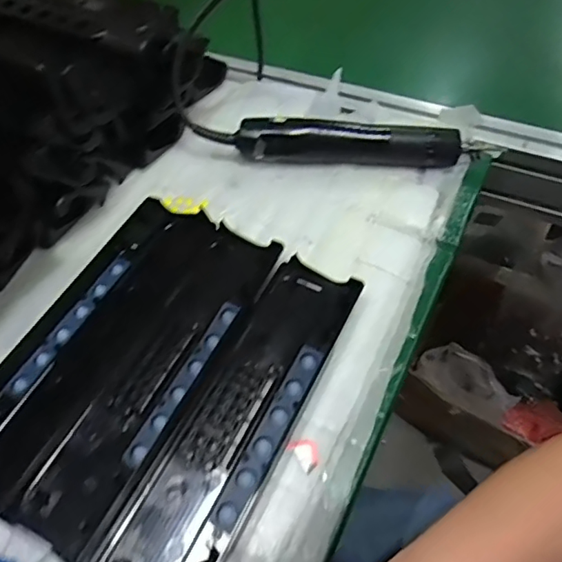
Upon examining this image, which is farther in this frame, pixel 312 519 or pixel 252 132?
pixel 252 132

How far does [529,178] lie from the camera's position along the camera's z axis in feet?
1.696

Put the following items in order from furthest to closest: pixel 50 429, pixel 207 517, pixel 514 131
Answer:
pixel 514 131 > pixel 50 429 > pixel 207 517

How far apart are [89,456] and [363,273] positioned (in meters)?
0.234

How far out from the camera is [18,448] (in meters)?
0.348

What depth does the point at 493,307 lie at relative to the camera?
1050mm

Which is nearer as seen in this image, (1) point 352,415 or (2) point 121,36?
(1) point 352,415

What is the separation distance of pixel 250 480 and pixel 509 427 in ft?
2.582

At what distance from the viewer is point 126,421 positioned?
360 mm

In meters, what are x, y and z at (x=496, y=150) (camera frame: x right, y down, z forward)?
(0.201, -0.122, 0.497)

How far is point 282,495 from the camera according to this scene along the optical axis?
33.2 centimetres

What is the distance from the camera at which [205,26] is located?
1275 mm

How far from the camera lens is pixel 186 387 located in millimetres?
367

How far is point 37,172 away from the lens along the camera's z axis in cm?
36.9

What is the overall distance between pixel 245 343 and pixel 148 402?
0.249ft

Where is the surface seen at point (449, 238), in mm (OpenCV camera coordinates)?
(138, -35, 438)

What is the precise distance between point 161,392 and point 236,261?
11.5 cm

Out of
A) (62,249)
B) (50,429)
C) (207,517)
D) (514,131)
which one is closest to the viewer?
(207,517)

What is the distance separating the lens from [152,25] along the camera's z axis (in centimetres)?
46.8

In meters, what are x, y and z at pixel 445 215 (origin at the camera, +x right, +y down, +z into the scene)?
(0.139, -0.056, 0.453)

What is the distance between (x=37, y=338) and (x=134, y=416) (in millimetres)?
99

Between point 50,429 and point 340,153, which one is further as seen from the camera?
point 340,153
